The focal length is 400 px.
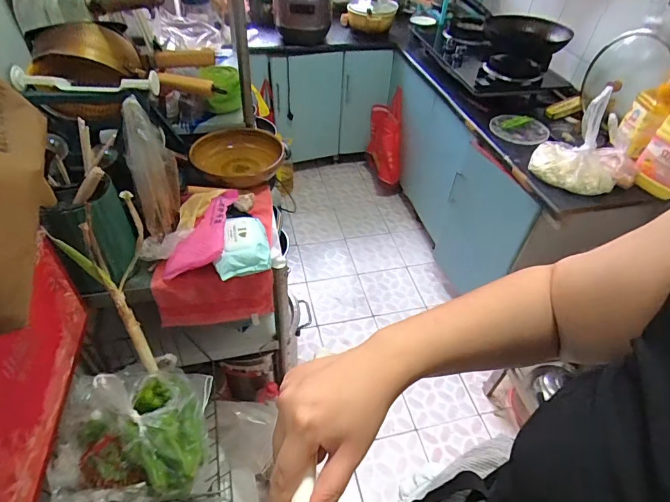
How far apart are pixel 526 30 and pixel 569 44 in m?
0.17

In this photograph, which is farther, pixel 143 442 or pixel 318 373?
pixel 143 442

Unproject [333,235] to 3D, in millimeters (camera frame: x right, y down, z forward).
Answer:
(-7, -81, 2087)

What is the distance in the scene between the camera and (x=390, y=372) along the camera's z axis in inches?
12.21

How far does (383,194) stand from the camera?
7.704ft

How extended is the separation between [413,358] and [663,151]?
1277mm

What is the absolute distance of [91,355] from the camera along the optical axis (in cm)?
95.4

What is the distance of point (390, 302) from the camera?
180.5 cm

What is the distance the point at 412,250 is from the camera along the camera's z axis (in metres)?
2.04

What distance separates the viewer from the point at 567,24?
1513 millimetres

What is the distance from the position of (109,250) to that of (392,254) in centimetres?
143.5

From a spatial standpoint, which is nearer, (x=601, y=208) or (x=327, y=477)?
(x=327, y=477)

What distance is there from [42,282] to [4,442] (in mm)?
253

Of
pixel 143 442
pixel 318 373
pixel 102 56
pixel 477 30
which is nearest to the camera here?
pixel 318 373

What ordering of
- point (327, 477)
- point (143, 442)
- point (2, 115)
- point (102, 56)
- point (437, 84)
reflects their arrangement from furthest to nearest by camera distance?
point (437, 84)
point (102, 56)
point (143, 442)
point (2, 115)
point (327, 477)

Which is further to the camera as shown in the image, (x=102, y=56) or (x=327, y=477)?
(x=102, y=56)

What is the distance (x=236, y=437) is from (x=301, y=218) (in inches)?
53.50

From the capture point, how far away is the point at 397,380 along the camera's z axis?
30.8 centimetres

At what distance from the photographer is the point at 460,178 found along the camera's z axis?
1.58 meters

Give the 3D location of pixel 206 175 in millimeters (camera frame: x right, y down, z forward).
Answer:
(-331, -194, 1045)

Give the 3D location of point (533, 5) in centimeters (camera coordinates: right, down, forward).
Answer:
(91.0, -112.9, 185.8)

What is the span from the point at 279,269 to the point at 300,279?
101.0cm

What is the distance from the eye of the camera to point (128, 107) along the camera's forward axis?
72.1 cm
